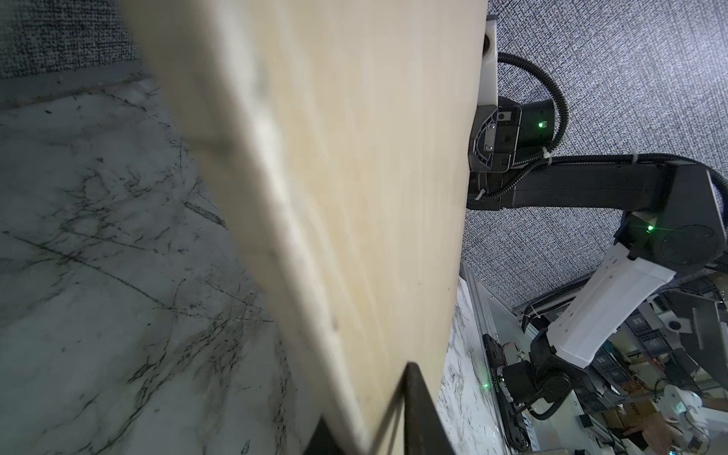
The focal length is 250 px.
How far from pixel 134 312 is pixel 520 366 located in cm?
57.4

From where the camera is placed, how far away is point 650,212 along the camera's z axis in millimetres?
310

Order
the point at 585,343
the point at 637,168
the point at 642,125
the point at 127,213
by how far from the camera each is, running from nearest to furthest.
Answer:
the point at 127,213 → the point at 637,168 → the point at 585,343 → the point at 642,125

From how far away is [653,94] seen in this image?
45.6cm

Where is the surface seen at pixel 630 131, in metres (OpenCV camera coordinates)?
(0.502, -0.185, 0.494)

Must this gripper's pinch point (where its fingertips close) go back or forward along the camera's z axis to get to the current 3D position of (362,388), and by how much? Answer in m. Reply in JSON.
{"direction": "back", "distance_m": 0.036}

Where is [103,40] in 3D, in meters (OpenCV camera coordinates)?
(-0.289, -0.193, 0.273)

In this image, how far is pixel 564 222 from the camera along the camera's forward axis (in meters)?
0.63

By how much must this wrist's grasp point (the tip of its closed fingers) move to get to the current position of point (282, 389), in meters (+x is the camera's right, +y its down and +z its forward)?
(-0.079, 0.080, 0.129)

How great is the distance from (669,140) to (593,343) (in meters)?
0.41

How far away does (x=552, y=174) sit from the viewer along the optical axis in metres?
0.33

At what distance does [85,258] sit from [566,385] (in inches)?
25.00

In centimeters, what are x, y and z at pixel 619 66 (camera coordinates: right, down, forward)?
(42.9, -27.0, 43.9)

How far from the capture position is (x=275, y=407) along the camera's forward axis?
213mm

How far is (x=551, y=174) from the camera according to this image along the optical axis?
12.97 inches

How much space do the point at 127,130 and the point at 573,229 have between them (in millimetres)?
844

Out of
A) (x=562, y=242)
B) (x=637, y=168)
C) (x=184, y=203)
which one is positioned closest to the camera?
(x=184, y=203)

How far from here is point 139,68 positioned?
0.30 m

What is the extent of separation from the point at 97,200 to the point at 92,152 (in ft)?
0.15

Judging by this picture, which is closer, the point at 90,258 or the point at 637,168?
the point at 90,258

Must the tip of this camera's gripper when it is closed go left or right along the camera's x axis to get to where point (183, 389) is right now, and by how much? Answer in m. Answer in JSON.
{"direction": "left", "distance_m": 0.133}

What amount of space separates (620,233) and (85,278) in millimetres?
563

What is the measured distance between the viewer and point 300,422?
22.0 cm

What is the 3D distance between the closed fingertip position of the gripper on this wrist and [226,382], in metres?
0.16

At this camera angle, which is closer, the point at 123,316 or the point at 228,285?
the point at 123,316

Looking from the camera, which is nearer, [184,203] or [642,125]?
[184,203]

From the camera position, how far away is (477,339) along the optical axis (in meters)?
0.56
